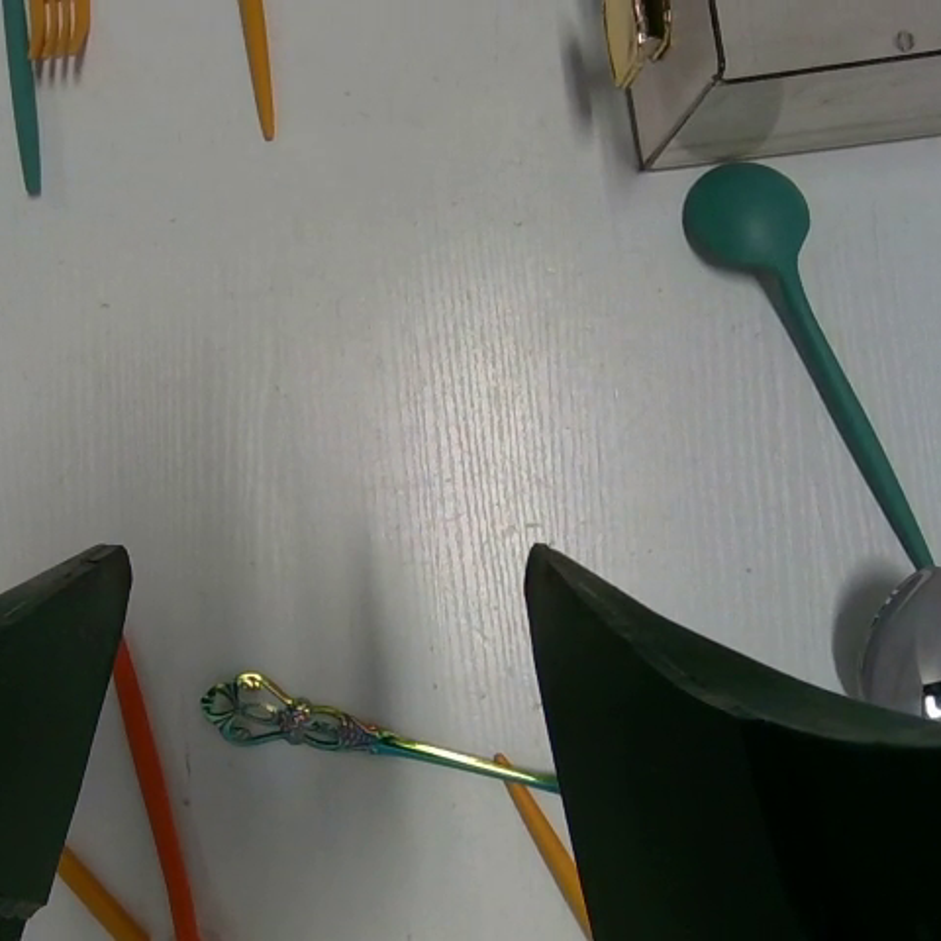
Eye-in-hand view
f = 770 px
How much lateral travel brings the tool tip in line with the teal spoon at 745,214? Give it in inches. Just about 5.8 in to the right.
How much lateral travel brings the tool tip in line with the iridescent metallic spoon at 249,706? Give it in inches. Just about 1.3 in to the left.
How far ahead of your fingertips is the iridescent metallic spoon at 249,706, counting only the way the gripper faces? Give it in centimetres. Roughly 3.0 cm.
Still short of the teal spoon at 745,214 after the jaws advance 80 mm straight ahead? yes
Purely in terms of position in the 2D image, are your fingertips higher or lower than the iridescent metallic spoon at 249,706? In the 2D image, the fingertips appear higher than the iridescent metallic spoon at 249,706.
